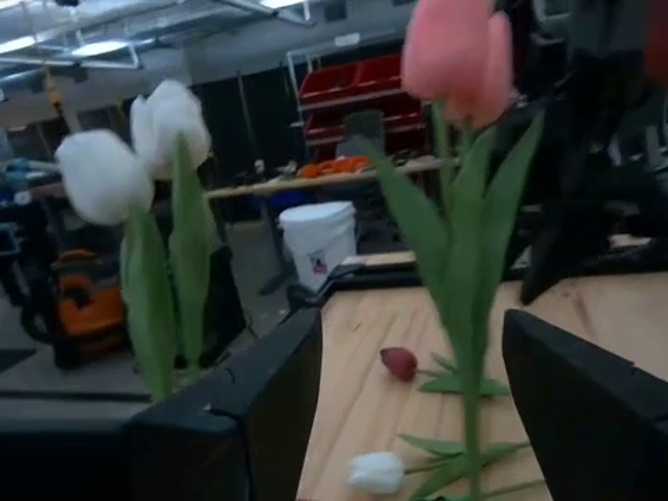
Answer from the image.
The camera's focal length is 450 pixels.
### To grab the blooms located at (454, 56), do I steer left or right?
right

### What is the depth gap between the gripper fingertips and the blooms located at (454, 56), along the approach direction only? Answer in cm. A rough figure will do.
8 cm

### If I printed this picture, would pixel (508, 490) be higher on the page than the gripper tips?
no

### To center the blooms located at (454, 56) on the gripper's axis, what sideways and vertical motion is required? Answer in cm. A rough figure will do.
2 cm to the right, then 7 cm up

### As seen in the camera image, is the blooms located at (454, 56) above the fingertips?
yes

